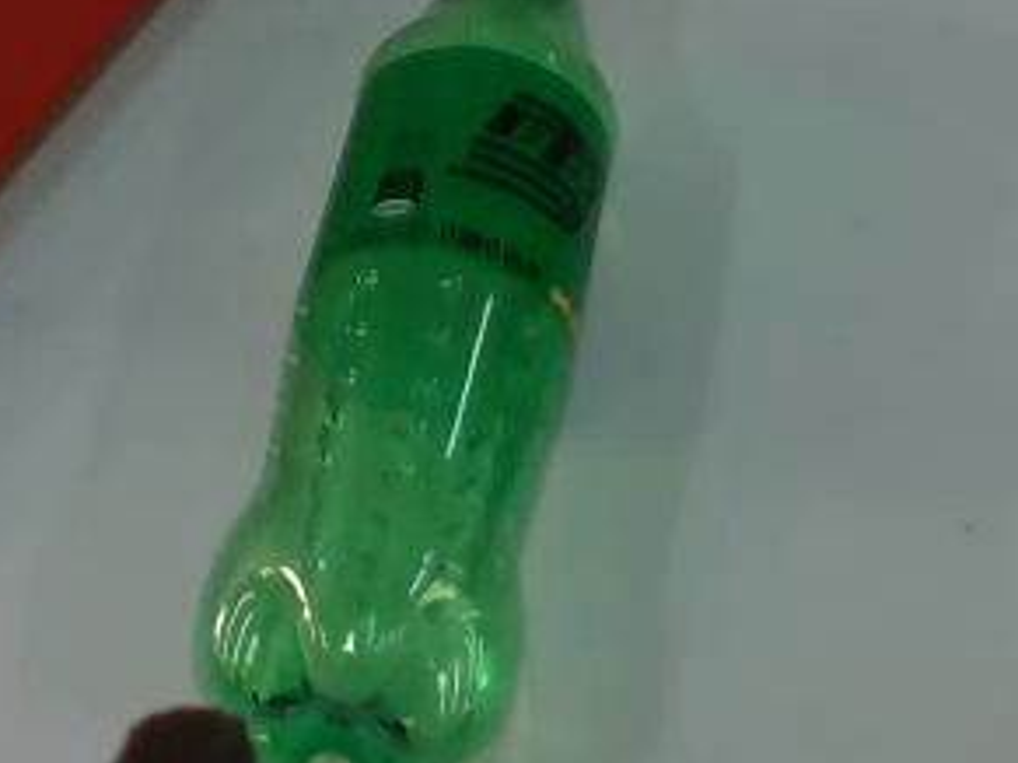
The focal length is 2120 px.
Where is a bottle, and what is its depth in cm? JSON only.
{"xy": [362, 603], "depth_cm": 40.1}
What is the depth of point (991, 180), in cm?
52.0
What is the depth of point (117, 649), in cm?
44.8
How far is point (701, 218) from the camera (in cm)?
51.7
